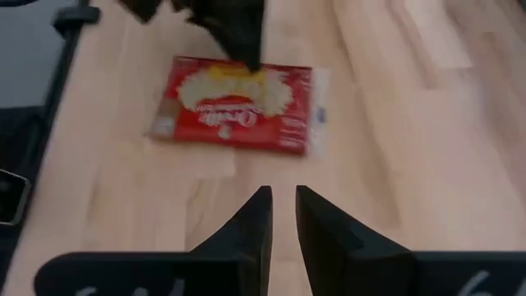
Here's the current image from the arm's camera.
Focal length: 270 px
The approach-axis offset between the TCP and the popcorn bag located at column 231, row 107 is 0.177 metres.
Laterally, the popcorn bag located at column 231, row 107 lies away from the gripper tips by 0.042 metres left.
